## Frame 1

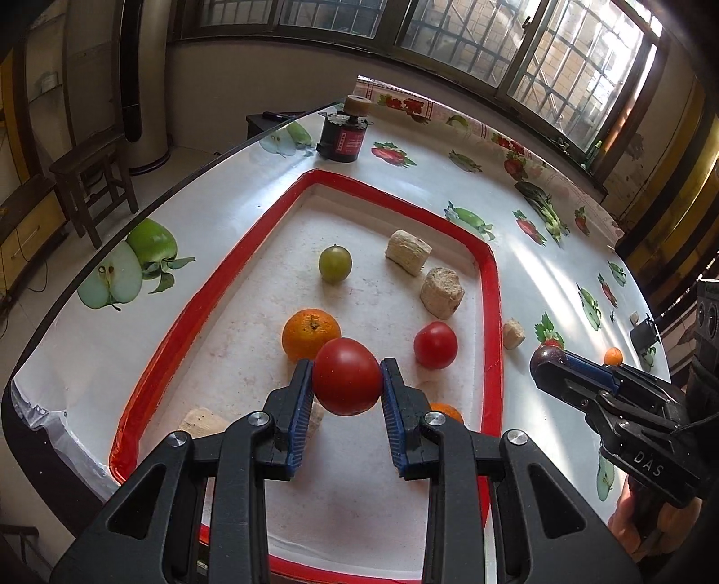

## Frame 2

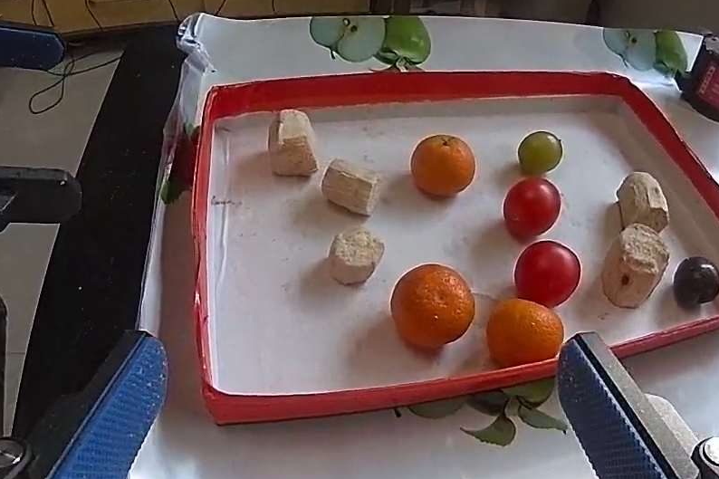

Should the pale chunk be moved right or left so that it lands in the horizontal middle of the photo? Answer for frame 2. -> left
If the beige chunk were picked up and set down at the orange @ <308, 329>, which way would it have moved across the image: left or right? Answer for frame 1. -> left
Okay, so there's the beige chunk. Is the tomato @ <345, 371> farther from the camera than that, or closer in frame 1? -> closer
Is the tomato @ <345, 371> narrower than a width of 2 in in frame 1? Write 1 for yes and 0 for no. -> 1
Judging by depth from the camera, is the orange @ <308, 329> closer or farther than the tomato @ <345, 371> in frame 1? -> farther
